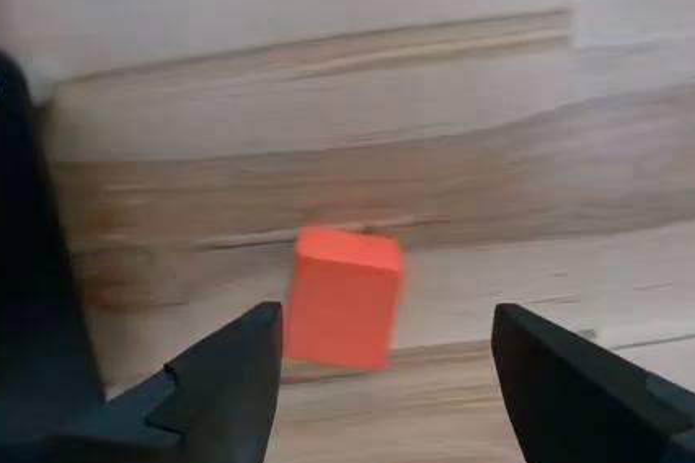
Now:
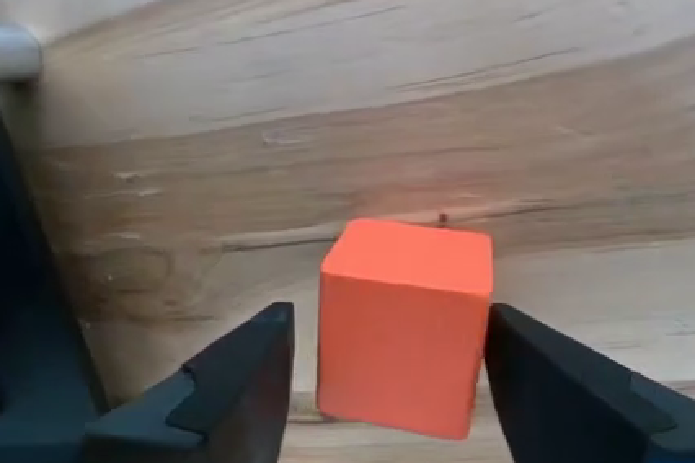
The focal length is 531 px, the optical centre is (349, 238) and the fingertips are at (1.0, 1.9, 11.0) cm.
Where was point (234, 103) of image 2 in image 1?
[221, 139]
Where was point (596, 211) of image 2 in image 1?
[462, 224]
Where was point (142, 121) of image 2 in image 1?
[145, 147]
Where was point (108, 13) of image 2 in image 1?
[119, 66]
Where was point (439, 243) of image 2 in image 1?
[368, 243]
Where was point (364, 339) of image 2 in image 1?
[326, 302]
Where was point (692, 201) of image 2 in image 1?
[518, 220]
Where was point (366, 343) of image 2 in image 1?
[327, 304]
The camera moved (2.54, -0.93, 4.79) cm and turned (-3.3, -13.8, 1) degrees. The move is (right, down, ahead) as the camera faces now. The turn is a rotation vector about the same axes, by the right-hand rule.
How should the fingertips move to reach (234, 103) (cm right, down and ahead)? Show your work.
Same point in image 1: (221, 139)
Lens distortion: small
Corrected for the turn = (221, 139) rotated by (3.3, 13.8, -1) degrees = (349, 111)
Shift in x = 349 − 234 = 115 px
Pixels from centre = 349 − 349 = 0 px
Depth = (focal length × move right − pixels from centre × move ahead) ÷ shift = (531 × 2.54 − 0 × 4.79) ÷ 115 = (1348.74 − 0) ÷ 115 = 1348.74 ÷ 115 = 11.7 cm
Right of the camera = (x − centre x) × depth ÷ focal length = (234 − 349) × 11.7 ÷ 531 = -2.5 cm
Down from the camera = (y − centre y) × depth ÷ focal length = (103 − 238) × 11.7 ÷ 531 = -3.0 cm
From the fingertips = (right, down, depth) − fingertips = (-2.5, -3.0, 11.7) − (1.0, 1.9, 11.0) = (-3.5, -4.9, 0.7) cm
Between the fingers? no
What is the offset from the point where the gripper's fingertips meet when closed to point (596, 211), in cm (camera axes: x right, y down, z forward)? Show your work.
Same point in image 1: (462, 224)
Lens distortion: small
Corrected for the turn = (462, 224) rotated by (3.3, 13.8, -1) degrees = (606, 187)
Shift in y = 187 − 211 = -24 px
Pixels from centre = 187 − 238 = -51 px
Depth = (focal length × move down − pixels from centre × move ahead) ÷ shift = (531 × (-0.93) − (-51) × 4.79) ÷ (-24) = (-493.83 − (-244.29)) ÷ (-24) = -249.54 ÷ (-24) = 10.4 cm
Right of the camera = (x − centre x) × depth ÷ focal length = (596 − 349) × 10.4 ÷ 531 = 4.8 cm
Down from the camera = (y − centre y) × depth ÷ focal length = (211 − 238) × 10.4 ÷ 531 = -0.5 cm
From the fingertips = (right, down, depth) − fingertips = (4.8, -0.5, 10.4) − (1.0, 1.9, 11.0) = (3.8, -2.4, -0.6) cm
Between the fingers? no
